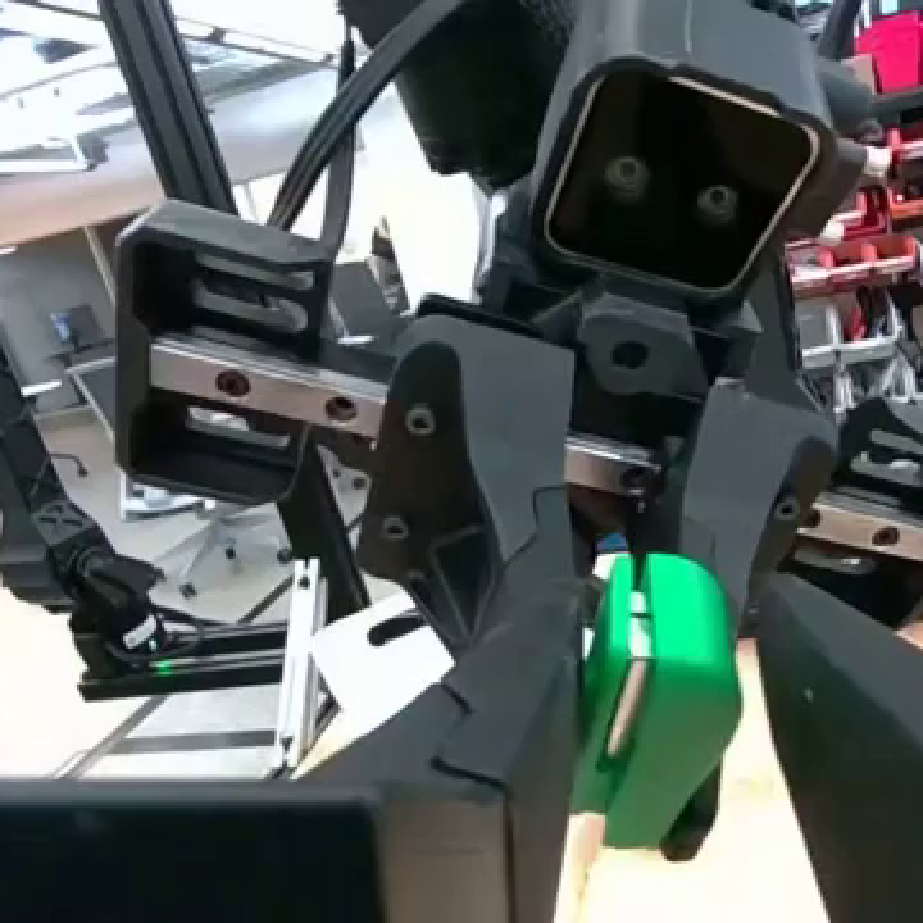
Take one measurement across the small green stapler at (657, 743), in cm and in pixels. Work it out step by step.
True size ≈ 4.0 cm
Edges: (649, 847), (672, 553)
Size in pixels = √((672 - 649)² + (847 - 553)²) = 295 px
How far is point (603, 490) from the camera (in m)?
0.176
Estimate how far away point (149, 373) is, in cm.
15.6
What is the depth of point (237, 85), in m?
4.523
